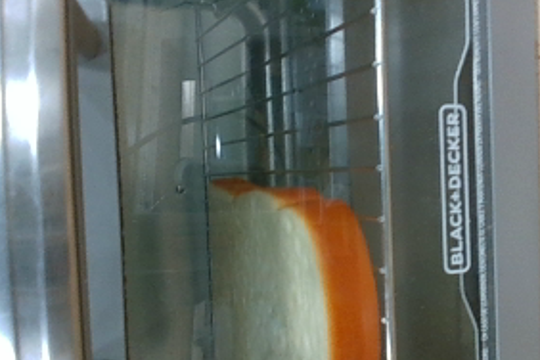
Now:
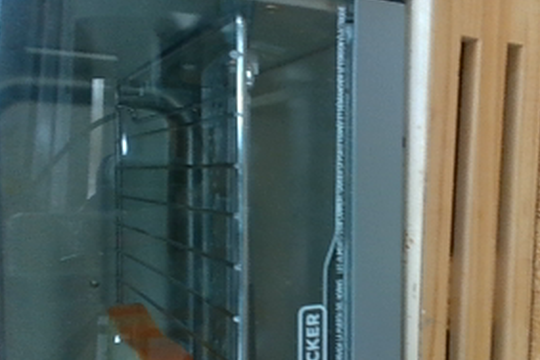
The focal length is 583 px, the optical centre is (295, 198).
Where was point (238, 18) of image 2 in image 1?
out of view
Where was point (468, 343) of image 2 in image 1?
out of view
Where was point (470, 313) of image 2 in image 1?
out of view
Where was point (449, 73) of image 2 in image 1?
out of view
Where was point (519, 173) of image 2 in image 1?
out of view
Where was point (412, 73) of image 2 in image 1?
out of view
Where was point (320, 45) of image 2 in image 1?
out of view
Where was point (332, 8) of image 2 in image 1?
out of view
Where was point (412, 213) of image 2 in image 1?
out of view
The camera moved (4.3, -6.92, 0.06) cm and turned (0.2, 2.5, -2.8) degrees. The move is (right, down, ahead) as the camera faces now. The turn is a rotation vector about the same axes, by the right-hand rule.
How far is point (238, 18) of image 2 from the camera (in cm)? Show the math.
In image 1: out of view, so can't triangulate
Depth ≈ 20.9 cm
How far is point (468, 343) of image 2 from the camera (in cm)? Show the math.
In image 1: out of view, so can't triangulate
Depth ≈ 24.5 cm
